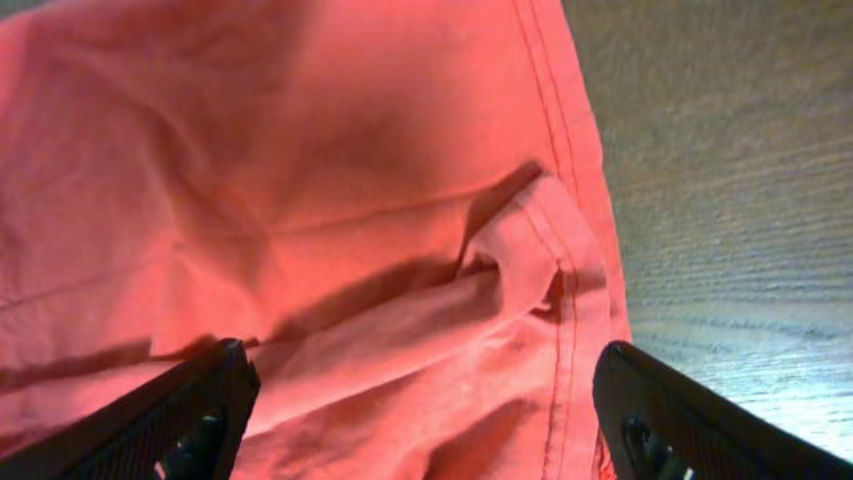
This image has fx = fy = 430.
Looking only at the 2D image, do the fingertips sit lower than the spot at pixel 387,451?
No.
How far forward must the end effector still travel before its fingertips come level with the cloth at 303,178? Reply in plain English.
For the fingertips to be even with the cloth at 303,178, the arm must advance 0.135 metres.
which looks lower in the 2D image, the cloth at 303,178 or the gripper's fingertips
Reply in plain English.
The gripper's fingertips are lower in the 2D image.
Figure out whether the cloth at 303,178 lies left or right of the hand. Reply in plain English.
To reach the cloth at 303,178, the hand has to go left.
